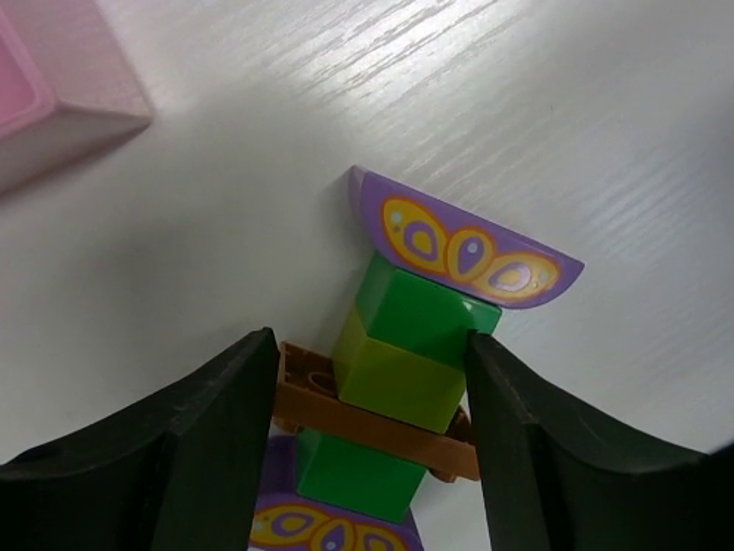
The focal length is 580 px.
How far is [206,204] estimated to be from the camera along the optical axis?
165mm

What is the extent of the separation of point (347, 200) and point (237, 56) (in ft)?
0.160

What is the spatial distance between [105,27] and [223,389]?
9.9 centimetres

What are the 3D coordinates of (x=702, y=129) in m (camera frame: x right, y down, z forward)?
(0.106, -0.046, 0.177)

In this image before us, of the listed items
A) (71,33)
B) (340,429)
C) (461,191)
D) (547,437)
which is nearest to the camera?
(547,437)

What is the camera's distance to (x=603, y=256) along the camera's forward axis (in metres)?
0.183

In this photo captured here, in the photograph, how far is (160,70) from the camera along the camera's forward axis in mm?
155

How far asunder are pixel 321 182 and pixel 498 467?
9.5 centimetres

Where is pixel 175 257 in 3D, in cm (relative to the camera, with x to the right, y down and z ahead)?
(-5.5, -0.5, 16.8)

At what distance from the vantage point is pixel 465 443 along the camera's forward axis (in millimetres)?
156

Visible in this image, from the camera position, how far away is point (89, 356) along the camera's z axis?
172 millimetres

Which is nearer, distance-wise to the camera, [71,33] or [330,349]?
[71,33]

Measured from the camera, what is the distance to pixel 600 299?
187 millimetres

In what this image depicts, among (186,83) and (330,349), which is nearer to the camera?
(186,83)

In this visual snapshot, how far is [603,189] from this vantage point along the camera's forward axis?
17.8 centimetres

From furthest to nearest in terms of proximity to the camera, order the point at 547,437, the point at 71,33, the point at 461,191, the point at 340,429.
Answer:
the point at 461,191, the point at 340,429, the point at 71,33, the point at 547,437

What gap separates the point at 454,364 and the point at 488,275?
0.081 ft

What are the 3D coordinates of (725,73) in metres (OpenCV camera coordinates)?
(0.112, -0.063, 0.174)

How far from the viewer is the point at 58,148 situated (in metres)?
0.129

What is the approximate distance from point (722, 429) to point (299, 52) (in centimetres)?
19.6

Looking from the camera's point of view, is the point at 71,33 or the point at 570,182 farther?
the point at 570,182

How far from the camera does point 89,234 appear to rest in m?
0.163

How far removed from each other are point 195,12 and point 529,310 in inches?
5.13
